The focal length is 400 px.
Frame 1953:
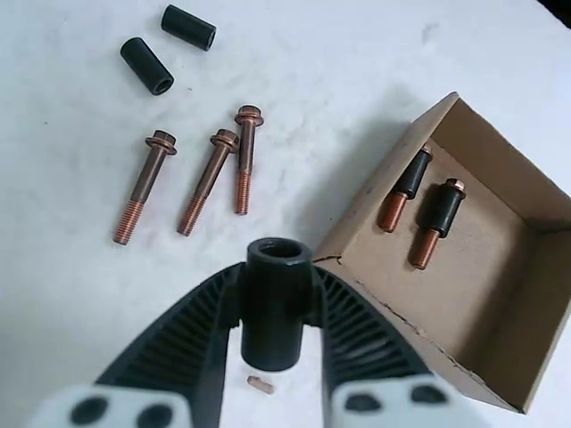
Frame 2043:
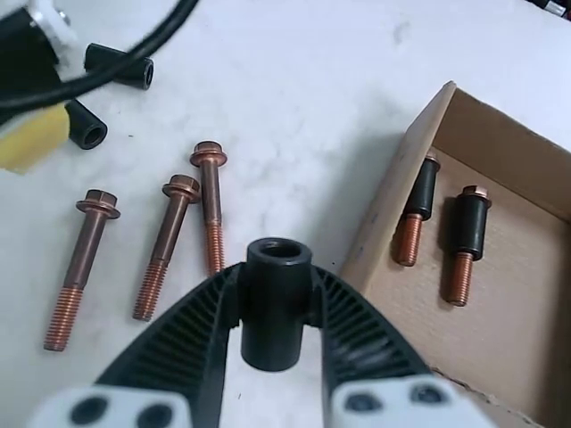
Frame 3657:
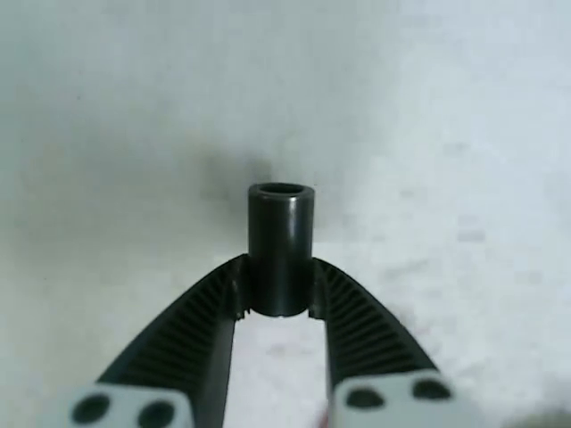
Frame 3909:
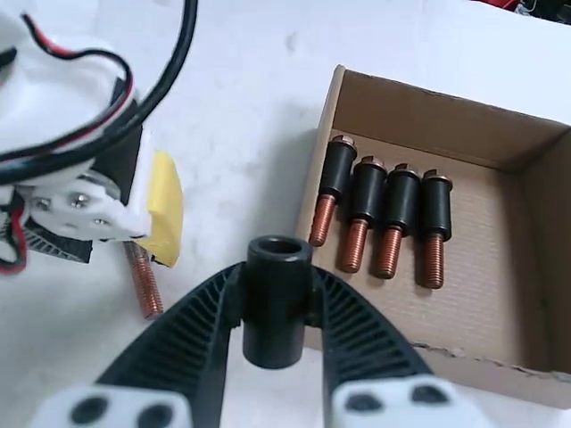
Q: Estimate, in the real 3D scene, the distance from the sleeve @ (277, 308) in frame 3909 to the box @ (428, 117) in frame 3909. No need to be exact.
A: My estimate is 18 cm.
